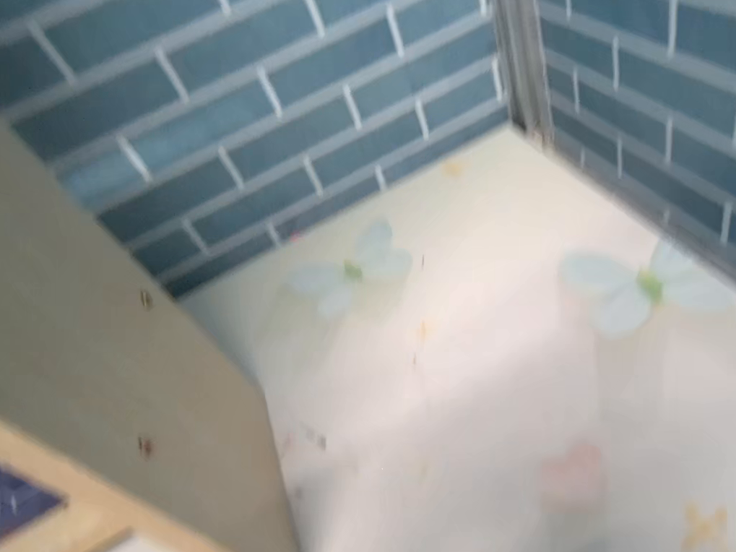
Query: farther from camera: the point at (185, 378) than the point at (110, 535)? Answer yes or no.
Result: Yes.
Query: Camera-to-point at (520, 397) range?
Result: Looks like 29.0 cm.
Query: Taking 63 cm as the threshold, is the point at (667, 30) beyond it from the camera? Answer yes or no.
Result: No.
